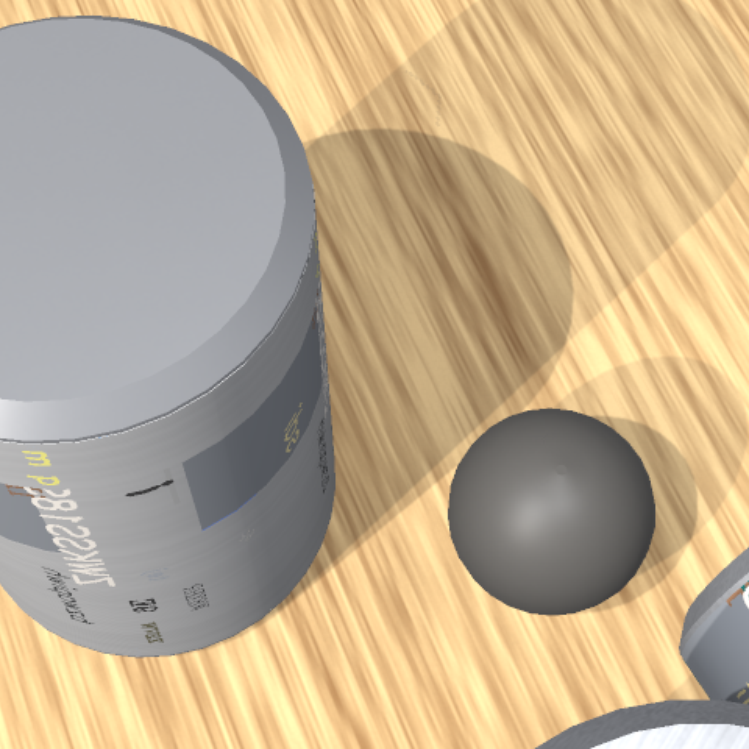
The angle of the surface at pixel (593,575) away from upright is 27 deg.
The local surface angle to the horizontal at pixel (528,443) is 24 deg.
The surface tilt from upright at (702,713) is 45 deg.
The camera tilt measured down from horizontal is 63 deg.
